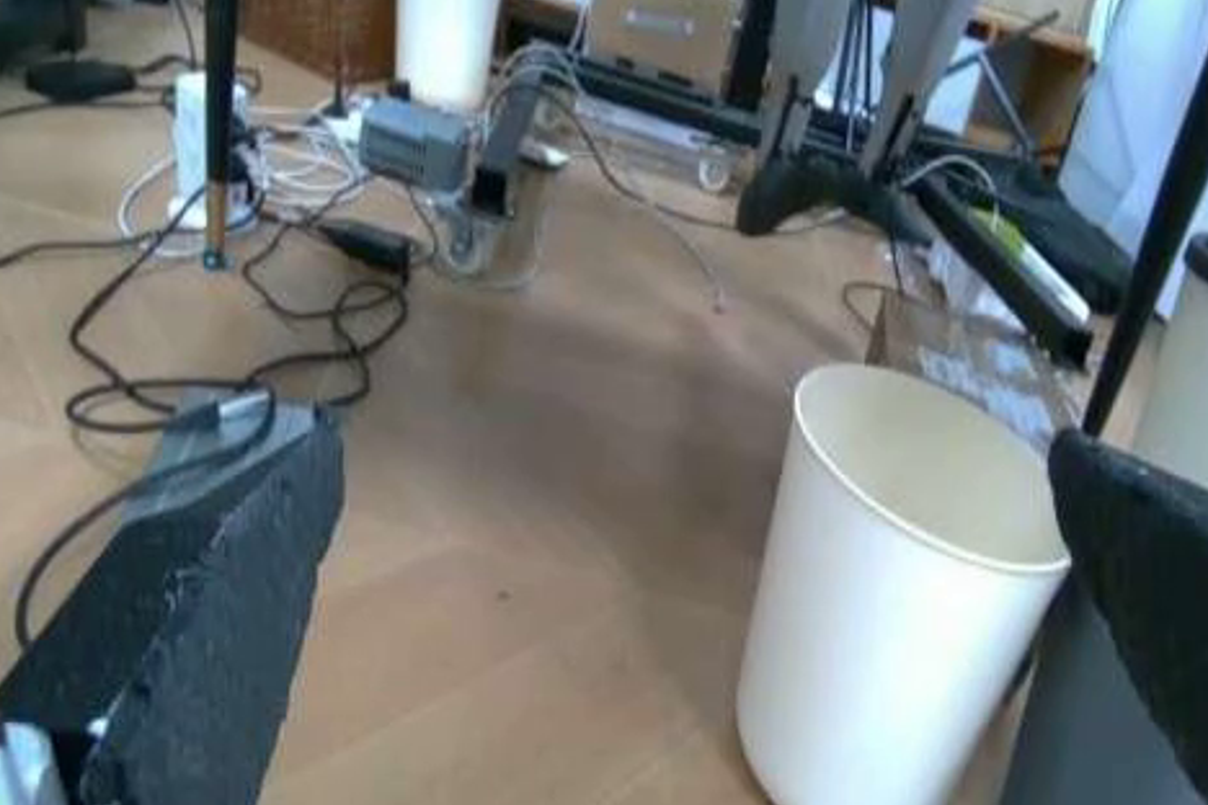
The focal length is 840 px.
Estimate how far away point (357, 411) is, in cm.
99.1
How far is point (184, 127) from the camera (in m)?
1.178
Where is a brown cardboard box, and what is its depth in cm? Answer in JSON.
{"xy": [664, 19], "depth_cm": 205.7}
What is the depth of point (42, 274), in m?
1.036
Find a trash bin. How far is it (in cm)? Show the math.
Location: (917, 561)
Edge pixels: (759, 590), (1025, 642)
Size in the image = √((1025 − 759)² + (642 − 590)²) = 271 px
Actual size ≈ 19.4 cm
Distance from the camera = focal length × actual size ÷ size in the image = 840 × 19.4 ÷ 271 = 60.1 cm
